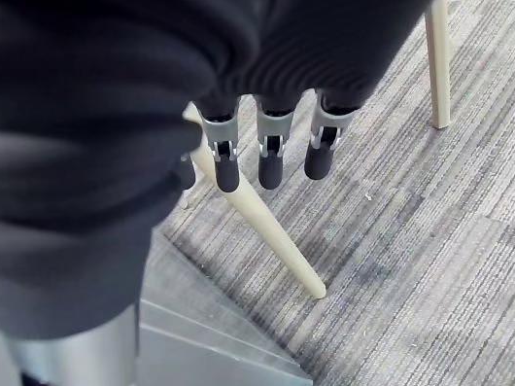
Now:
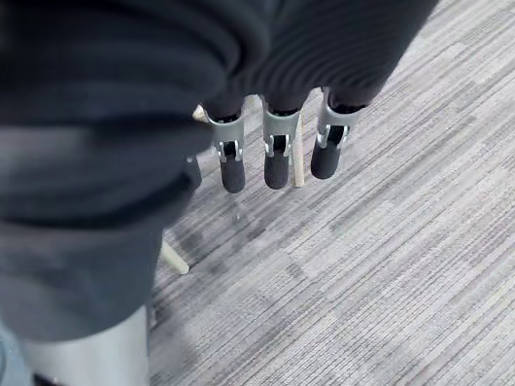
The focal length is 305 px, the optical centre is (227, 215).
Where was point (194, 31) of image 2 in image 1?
on the gripper
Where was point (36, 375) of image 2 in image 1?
on the gripper
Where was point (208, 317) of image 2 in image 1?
[393, 355]
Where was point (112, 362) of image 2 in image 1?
on the gripper
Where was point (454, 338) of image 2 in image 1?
out of view
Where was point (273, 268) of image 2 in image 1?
[472, 246]
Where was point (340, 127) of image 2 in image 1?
on the gripper
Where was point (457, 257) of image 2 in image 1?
out of view
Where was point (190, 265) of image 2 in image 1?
[326, 283]
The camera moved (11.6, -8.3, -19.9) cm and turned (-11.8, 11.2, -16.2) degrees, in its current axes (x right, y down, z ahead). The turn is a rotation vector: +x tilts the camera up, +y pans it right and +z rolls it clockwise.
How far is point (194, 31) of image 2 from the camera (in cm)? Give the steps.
In image 1: it moves with the camera, so can't triangulate
Estimated depth ≈ 5.2 cm
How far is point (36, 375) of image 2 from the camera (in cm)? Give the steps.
In image 1: it moves with the camera, so can't triangulate
Estimated depth ≈ 7.0 cm
